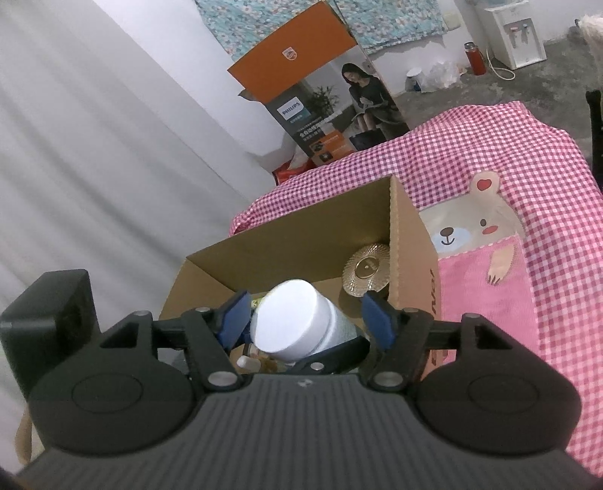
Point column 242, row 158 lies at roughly 1458 mm from the camera.
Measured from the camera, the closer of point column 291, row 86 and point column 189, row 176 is point column 291, row 86.
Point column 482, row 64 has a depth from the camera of 1111 mm.
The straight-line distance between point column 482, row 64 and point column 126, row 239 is 2046 mm.
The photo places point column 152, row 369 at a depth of 53 mm.
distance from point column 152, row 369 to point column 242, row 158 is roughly 1505 mm
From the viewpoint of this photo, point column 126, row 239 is 1094 mm away.
